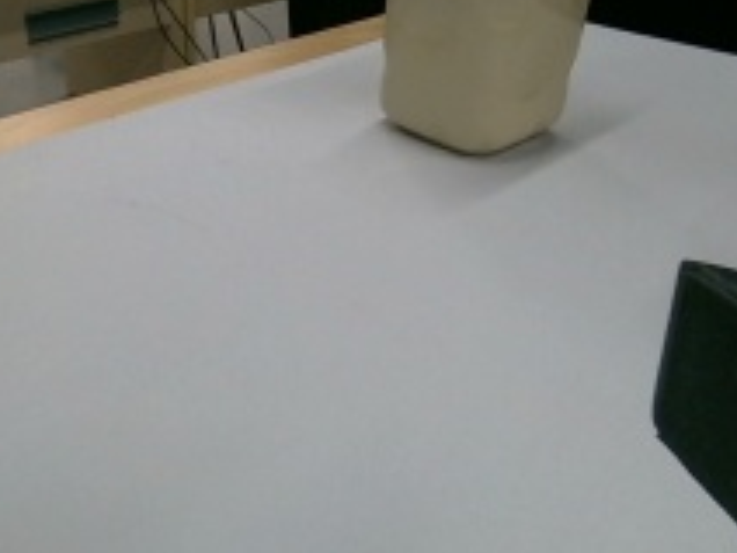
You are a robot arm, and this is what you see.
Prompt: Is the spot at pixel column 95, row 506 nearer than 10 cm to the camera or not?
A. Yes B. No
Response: B

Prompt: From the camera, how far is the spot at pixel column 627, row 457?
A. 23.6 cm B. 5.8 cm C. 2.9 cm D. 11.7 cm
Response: A

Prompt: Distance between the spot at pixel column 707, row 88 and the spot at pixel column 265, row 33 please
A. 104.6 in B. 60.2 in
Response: B

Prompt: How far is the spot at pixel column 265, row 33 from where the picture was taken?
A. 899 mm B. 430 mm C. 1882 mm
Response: C

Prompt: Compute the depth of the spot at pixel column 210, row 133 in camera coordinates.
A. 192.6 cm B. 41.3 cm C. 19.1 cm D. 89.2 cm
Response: B

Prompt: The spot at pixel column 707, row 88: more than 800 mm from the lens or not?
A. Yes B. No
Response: B

